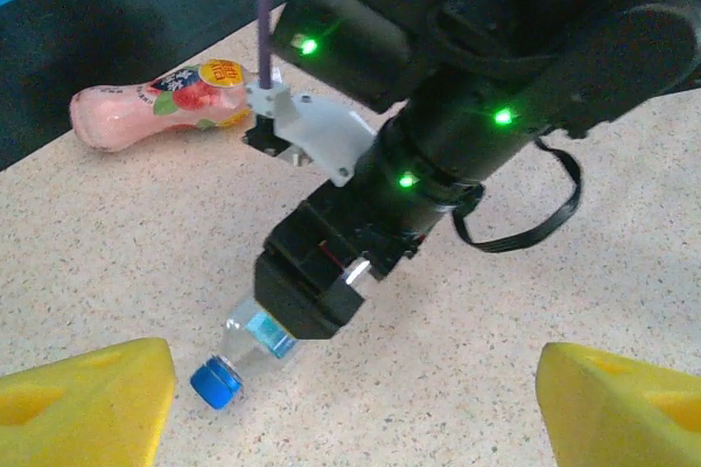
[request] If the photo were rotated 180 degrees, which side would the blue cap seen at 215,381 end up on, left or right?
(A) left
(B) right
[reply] B
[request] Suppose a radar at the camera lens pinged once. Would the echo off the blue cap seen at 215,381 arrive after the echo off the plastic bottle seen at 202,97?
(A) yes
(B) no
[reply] B
